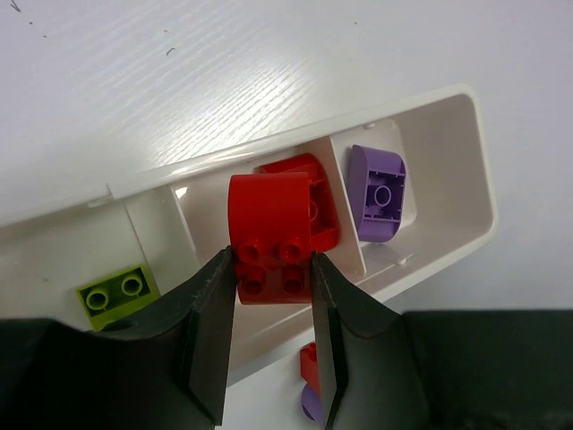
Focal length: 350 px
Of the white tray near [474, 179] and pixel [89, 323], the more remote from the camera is the white tray near [474, 179].
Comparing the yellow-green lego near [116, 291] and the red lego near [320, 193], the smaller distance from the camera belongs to the yellow-green lego.
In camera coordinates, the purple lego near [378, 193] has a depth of 23 centimeters.
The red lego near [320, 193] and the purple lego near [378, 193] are 5 centimeters apart.
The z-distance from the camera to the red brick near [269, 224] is 13 centimeters.
